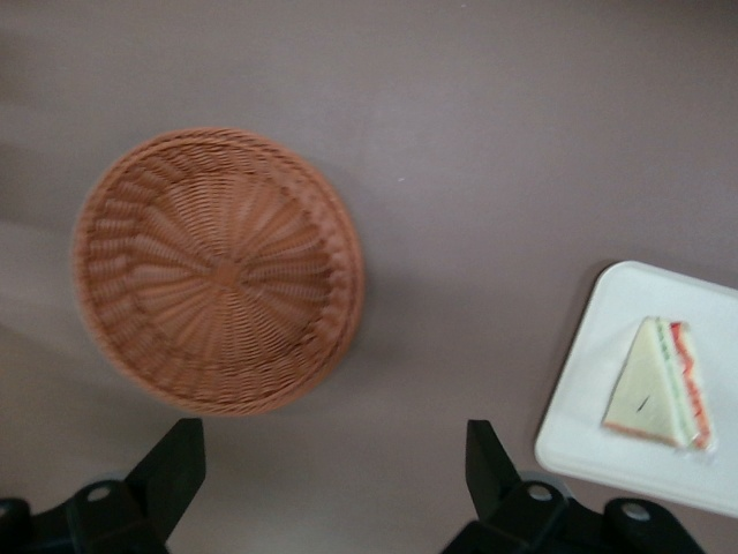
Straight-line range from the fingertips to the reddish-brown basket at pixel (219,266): 0.367m.
